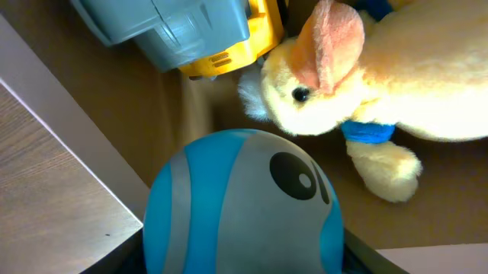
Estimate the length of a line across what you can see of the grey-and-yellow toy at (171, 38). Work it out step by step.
Actual size ~ 7.1 cm
Edges: (98, 38), (280, 38)
Apparent size = 280 - 98 = 182 px
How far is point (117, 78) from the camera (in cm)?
9.8
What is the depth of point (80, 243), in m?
0.34
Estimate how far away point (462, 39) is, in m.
0.09
